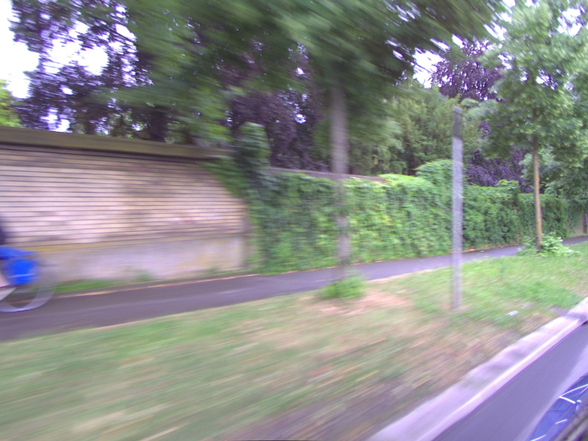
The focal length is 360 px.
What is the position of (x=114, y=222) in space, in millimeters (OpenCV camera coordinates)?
(-3313, 33, 6572)

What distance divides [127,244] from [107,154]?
1614 mm

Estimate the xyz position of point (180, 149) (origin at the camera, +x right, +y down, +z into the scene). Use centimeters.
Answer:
(-234, -139, 738)

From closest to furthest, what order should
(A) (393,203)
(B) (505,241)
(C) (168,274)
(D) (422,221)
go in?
(C) (168,274)
(A) (393,203)
(D) (422,221)
(B) (505,241)

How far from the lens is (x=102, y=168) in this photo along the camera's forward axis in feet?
20.9

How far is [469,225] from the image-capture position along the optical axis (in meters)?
15.4

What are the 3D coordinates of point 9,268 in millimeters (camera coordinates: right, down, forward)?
(-3813, 618, 4723)

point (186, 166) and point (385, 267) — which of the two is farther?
point (385, 267)

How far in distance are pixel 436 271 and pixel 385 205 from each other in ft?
11.9

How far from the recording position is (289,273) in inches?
332

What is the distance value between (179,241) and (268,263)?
2095 millimetres

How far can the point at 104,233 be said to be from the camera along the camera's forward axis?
6.44m

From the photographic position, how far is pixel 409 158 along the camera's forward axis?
2512cm

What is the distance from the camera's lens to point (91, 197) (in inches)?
247

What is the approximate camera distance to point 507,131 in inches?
546

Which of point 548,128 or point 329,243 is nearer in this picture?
point 329,243

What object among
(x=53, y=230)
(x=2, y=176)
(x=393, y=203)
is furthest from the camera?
(x=393, y=203)

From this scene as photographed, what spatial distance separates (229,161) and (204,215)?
127cm

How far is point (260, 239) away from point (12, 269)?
473 cm

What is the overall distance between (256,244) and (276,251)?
1.72 feet

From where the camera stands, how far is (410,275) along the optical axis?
329 inches

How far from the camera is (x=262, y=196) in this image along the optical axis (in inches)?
336

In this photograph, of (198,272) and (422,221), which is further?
(422,221)
